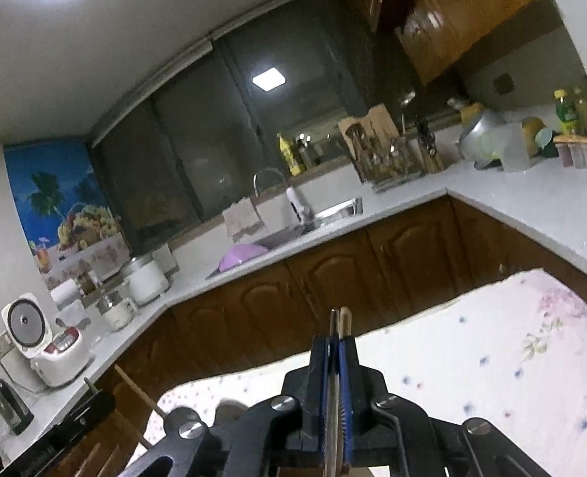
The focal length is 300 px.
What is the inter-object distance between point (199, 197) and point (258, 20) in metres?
1.313

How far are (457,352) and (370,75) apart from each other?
1709 millimetres

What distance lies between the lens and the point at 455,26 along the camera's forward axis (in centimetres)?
75.6

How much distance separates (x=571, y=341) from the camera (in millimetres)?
218

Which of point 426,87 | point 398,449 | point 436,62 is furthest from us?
point 426,87

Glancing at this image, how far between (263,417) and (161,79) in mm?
2329

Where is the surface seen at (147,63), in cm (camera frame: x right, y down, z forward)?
(-104.3, -122.8, 162.9)

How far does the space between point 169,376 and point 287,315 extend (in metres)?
0.663

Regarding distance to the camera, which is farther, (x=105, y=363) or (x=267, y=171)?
(x=267, y=171)

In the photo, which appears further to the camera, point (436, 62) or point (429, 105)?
point (429, 105)

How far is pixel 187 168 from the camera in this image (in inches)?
78.70

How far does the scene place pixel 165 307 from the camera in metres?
1.409

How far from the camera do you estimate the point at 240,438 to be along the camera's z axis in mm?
62

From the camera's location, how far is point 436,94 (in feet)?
4.900

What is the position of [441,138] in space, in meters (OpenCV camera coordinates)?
(0.779, -0.563, 1.416)

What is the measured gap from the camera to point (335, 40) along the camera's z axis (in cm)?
156.8

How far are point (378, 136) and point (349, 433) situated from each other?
147.7cm

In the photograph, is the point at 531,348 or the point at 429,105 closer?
the point at 531,348

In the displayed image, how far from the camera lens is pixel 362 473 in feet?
0.477

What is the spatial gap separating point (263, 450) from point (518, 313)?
1.353 feet

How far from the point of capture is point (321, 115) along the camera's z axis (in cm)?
171.6

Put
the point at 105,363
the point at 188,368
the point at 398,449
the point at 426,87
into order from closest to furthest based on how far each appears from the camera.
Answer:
the point at 398,449 → the point at 105,363 → the point at 188,368 → the point at 426,87

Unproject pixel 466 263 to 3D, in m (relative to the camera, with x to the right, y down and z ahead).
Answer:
(0.702, 0.091, 1.072)
